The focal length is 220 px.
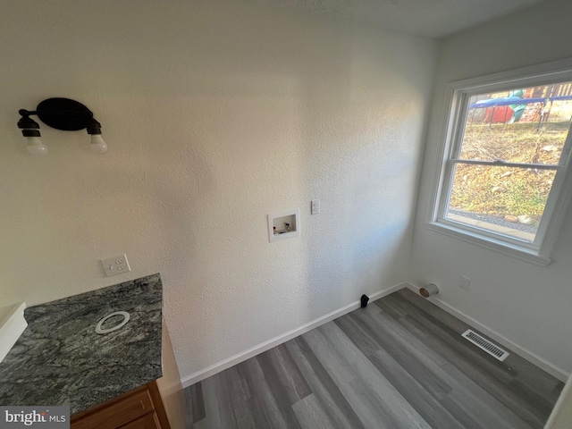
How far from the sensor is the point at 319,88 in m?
1.52

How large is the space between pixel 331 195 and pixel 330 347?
4.17 ft

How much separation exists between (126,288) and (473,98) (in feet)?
9.39

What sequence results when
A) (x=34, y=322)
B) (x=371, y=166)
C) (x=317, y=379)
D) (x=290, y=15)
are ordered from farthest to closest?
1. (x=371, y=166)
2. (x=317, y=379)
3. (x=290, y=15)
4. (x=34, y=322)

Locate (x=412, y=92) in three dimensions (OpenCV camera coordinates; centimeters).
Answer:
(108, -104, 190)

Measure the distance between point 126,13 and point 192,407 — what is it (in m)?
2.24

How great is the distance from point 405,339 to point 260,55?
2396 millimetres

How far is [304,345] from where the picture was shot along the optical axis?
6.24ft

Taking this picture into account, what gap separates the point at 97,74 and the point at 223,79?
0.57m

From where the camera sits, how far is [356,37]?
60.9 inches

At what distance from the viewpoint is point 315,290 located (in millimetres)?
1974

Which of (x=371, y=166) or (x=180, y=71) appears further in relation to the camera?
(x=371, y=166)

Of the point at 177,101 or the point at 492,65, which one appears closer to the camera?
the point at 177,101

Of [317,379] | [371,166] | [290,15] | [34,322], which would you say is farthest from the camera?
[371,166]

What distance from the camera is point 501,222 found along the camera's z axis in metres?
1.81

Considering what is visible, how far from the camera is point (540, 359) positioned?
5.35 feet

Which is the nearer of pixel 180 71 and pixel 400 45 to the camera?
pixel 180 71

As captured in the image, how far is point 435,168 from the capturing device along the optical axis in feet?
6.87

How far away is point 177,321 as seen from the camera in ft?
4.79

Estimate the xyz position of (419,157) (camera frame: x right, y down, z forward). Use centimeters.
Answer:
(129, -55, 216)

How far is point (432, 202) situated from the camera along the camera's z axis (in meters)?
2.18

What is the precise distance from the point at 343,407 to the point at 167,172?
1.81m

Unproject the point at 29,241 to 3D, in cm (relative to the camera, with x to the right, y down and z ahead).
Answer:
(-120, 13, 105)
